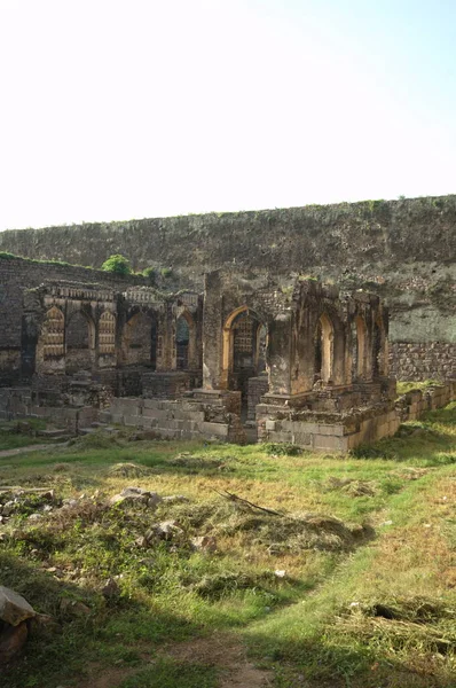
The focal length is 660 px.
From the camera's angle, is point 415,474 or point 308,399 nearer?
point 415,474

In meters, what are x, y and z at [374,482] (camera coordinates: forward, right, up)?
(10.15, 2.24, -2.11)

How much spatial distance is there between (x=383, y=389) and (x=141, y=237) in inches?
634

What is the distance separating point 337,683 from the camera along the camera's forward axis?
4.34 metres

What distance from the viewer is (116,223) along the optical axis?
32.1 meters

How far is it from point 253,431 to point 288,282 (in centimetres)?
1274

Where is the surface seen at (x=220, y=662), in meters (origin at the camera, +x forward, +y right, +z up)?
(4.65, -0.05, -2.23)

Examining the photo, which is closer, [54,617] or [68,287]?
[54,617]

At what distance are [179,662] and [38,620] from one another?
3.68ft

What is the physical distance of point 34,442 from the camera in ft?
47.5

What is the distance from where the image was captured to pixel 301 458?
12250 mm

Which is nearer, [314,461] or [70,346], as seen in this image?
[314,461]

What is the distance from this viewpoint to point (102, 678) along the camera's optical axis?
4465 mm

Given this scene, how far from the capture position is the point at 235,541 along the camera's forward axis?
7.00m

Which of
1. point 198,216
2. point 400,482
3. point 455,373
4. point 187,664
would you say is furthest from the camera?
point 198,216

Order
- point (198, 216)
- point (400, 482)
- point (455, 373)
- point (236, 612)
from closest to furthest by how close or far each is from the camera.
point (236, 612)
point (400, 482)
point (455, 373)
point (198, 216)

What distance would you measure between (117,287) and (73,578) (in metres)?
23.2

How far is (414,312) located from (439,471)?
1432 centimetres

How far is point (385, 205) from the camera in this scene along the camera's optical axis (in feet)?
83.8

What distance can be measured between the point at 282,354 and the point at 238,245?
14986mm

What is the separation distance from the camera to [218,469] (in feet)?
35.5

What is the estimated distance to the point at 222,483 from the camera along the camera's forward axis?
983 centimetres

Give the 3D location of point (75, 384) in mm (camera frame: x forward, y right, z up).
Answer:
(17578, -4059, -1079)
